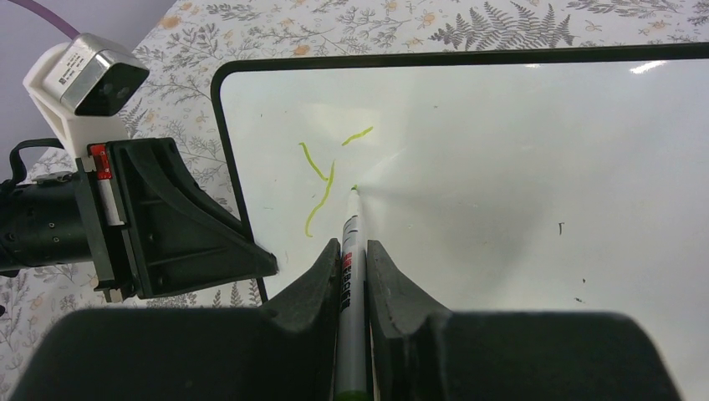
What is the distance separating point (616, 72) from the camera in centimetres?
16.3

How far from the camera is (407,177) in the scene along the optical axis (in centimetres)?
20.0

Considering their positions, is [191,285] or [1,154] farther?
[1,154]

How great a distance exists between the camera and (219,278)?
0.244m

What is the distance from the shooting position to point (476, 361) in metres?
0.031

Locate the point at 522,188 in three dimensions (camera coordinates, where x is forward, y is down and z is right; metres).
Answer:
(0.195, -0.009, 0.089)

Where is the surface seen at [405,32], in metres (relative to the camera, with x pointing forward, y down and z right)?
(0.445, -0.212, 0.059)

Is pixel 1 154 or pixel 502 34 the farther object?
pixel 1 154

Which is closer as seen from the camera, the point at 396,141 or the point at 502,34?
the point at 396,141

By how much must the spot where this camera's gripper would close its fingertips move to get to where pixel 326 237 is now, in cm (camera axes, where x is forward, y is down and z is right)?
(8.2, 0.3, -1.9)

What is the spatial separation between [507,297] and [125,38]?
665 millimetres

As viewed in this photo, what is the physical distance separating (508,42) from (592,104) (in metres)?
0.278

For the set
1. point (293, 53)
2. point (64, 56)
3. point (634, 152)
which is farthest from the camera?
point (293, 53)

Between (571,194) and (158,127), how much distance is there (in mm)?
466

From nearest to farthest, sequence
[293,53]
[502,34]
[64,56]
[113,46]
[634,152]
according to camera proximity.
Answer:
[634,152], [64,56], [113,46], [502,34], [293,53]

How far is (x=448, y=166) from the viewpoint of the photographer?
0.638 ft

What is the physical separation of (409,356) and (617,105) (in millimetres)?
183

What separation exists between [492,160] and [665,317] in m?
0.141

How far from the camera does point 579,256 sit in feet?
0.674

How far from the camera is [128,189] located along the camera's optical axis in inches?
8.50

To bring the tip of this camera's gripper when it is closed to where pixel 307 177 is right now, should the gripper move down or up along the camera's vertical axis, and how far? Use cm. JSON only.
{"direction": "up", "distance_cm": 3.4}

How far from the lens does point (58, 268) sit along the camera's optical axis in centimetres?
39.3

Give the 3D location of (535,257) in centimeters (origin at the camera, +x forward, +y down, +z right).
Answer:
(20.8, 3.1, 10.2)

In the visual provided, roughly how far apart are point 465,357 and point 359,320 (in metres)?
0.071

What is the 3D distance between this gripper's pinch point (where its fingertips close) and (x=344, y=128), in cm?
7.5

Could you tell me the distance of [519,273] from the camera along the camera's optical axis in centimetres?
21.3

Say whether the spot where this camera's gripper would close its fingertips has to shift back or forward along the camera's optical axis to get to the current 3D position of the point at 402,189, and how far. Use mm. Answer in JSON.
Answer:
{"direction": "forward", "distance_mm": 54}
